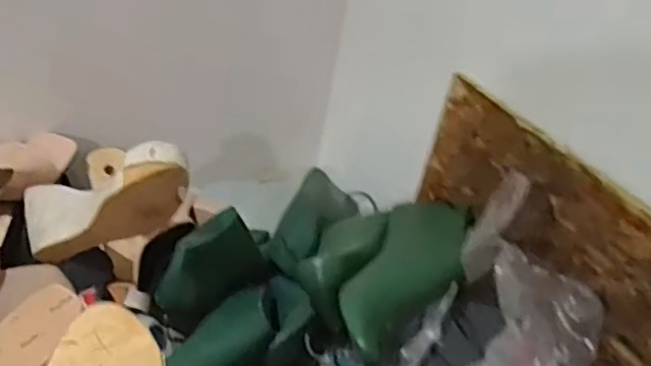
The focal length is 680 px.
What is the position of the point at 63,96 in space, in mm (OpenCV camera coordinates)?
(-318, -110, 790)

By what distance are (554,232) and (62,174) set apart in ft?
1.732

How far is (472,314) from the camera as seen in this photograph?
0.675m

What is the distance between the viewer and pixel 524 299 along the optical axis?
616mm

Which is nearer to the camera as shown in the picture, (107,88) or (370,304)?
(370,304)

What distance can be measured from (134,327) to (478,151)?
42.4 centimetres

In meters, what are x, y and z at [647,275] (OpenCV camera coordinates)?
(0.235, 0.074, 0.606)

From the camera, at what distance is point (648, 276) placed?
60.6 centimetres

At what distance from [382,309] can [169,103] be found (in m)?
0.408

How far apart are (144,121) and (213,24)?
0.155 m

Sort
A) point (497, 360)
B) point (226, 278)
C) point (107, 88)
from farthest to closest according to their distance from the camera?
point (107, 88) → point (226, 278) → point (497, 360)

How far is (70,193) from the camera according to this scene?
70.2 centimetres

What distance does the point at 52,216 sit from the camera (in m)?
0.699

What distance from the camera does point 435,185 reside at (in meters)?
0.806

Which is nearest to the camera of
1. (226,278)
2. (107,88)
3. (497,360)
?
(497,360)

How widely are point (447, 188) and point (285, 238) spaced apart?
0.179 metres

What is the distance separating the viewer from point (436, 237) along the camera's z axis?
27.69 inches

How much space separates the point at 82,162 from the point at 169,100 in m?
0.139

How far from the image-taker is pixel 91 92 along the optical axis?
2.643ft

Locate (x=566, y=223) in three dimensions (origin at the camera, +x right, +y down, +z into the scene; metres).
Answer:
(0.197, 0.038, 0.668)

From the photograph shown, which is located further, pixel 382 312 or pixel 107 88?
pixel 107 88

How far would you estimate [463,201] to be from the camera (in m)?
0.761
